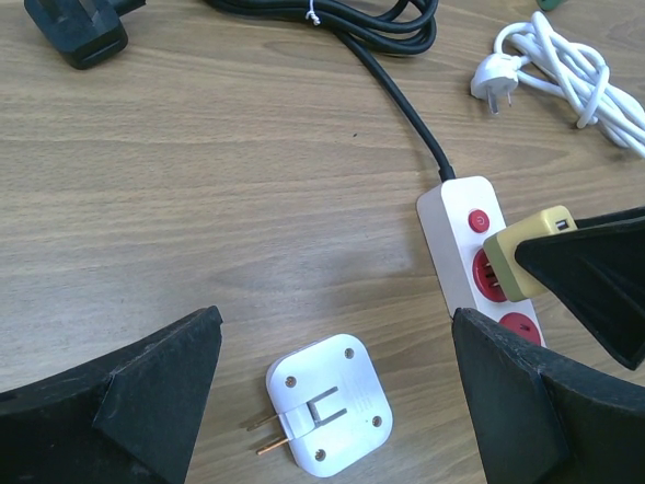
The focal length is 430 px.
Compared with the jaws, the black plug is off to the left.
With respect to the gripper tips, the lateral displacement of the white adapter @ <324, 389> is 0.9 centimeters to the left.
Along the gripper's pointing direction, the black plug lies ahead of the fingertips by 14.3 centimeters.
